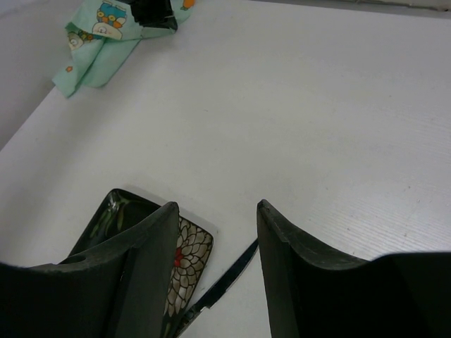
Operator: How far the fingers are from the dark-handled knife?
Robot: Roughly 0.227 meters
